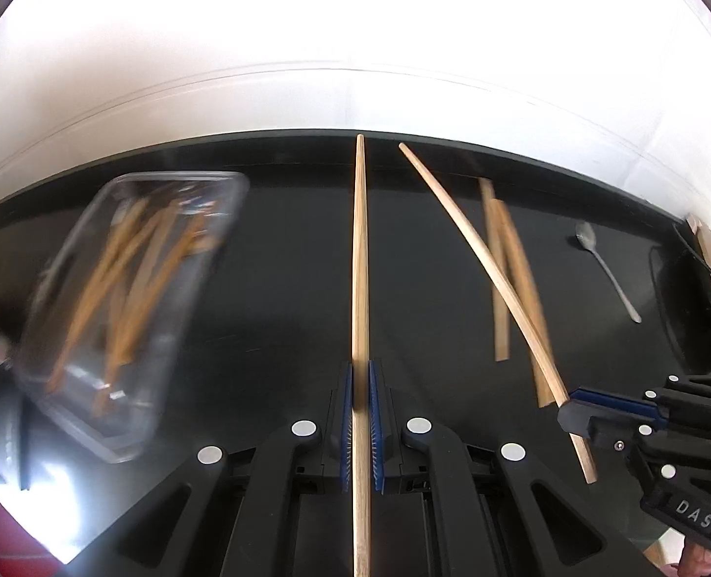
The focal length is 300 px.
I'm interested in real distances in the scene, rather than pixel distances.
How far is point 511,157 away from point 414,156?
13.2 centimetres

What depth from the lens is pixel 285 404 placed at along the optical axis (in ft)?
0.706

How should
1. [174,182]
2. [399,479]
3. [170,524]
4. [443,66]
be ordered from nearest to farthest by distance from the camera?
1. [170,524]
2. [399,479]
3. [443,66]
4. [174,182]

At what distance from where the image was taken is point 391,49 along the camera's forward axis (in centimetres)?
22.8

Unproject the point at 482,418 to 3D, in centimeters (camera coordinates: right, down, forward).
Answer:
(10.6, 10.7, 22.1)

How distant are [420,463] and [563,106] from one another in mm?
410

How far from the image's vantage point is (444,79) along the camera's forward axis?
254 millimetres

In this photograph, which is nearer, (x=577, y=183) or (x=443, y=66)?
(x=443, y=66)

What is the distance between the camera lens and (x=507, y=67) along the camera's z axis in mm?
230

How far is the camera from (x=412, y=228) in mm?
319

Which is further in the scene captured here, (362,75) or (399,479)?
(362,75)

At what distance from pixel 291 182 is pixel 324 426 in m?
0.313

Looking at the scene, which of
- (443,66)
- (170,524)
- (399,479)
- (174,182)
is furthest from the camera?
(174,182)

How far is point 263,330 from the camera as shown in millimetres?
244

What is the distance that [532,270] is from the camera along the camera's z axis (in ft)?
1.011

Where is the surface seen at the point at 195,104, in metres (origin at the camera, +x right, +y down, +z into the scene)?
(-0.181, -0.213, 0.263)

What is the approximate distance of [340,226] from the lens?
0.311 metres

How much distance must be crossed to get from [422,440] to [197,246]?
288 mm

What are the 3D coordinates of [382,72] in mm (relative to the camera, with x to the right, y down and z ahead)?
(28, -223, 252)

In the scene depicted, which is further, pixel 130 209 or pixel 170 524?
pixel 130 209

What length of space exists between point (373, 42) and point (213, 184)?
0.242 meters

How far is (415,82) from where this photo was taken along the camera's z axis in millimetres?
261

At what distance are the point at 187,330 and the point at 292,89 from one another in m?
0.263
